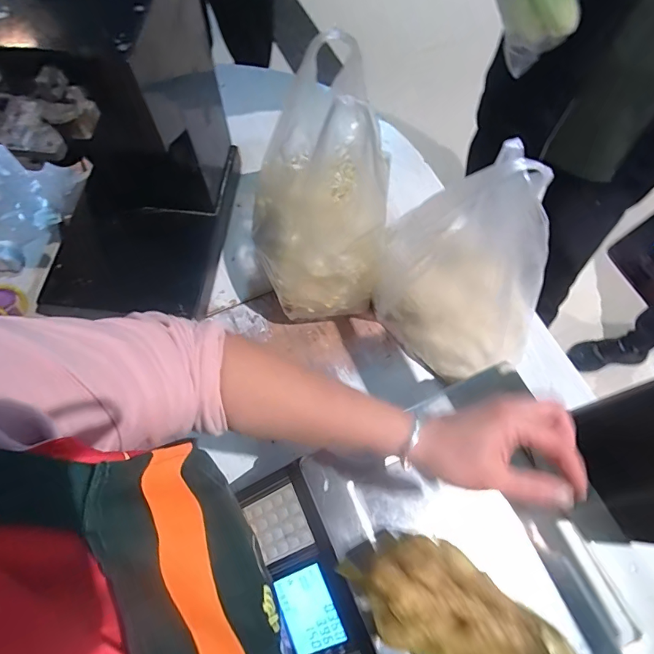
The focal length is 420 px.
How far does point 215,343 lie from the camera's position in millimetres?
360

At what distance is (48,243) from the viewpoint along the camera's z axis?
2.556 feet

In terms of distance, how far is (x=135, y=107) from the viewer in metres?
0.46

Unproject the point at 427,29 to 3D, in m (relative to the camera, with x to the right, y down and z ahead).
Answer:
(0.441, -1.299, 1.850)

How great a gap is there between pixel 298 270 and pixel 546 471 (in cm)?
39.7

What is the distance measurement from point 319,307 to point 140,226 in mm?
344

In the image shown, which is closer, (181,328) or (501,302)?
(181,328)

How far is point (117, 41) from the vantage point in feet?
1.30

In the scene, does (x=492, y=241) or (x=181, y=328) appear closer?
(x=181, y=328)

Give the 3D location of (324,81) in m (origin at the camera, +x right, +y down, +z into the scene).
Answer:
(-0.003, -0.303, 0.524)

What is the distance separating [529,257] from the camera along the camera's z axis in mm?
546

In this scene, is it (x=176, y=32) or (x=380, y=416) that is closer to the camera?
(x=380, y=416)

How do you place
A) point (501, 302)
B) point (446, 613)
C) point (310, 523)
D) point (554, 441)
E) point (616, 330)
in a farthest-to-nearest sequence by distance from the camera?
point (616, 330) → point (501, 302) → point (310, 523) → point (446, 613) → point (554, 441)

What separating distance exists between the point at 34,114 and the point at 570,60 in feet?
2.49

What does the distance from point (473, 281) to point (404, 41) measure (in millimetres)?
1714

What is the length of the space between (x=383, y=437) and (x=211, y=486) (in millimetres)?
140

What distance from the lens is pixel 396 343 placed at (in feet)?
2.29

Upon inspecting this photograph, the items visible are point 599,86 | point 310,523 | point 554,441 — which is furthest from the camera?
point 599,86

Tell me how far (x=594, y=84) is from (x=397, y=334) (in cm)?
50.2

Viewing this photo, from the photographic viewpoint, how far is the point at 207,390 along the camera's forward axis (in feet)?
1.15

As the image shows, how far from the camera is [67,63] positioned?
408mm

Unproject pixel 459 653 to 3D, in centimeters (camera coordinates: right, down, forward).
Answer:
(10.9, 26.9, 34.9)

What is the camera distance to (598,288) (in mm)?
1545
